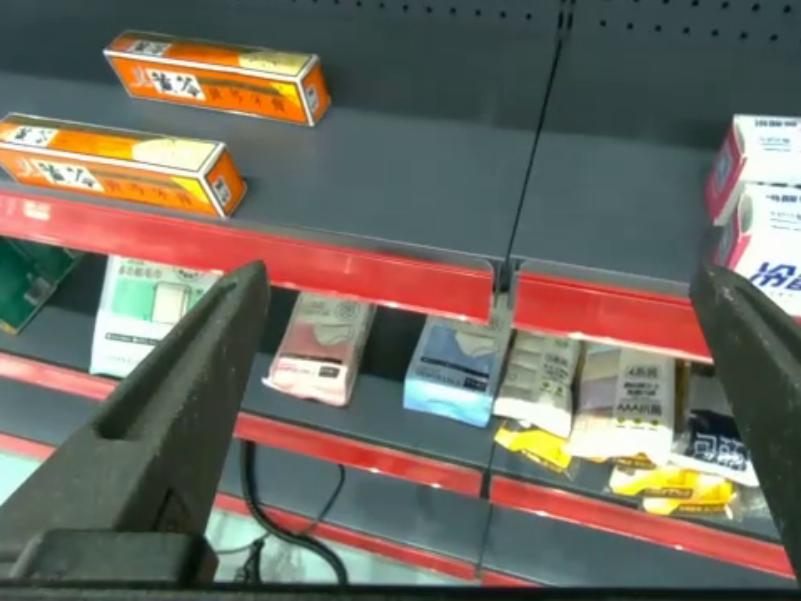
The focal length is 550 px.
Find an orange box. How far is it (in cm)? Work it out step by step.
Position in the image: (246, 80)
Edges: (106, 56), (327, 92)
Size in pixels = √((327 - 106)² + (92 - 56)²) = 224 px
Physical size ≈ 19.7 cm
Depth = focal length × physical size / size in pixels = 550 × 19.7 / 224 = 48.4 cm
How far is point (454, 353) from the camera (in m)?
0.73
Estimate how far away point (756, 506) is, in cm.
62.4
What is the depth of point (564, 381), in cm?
72.2
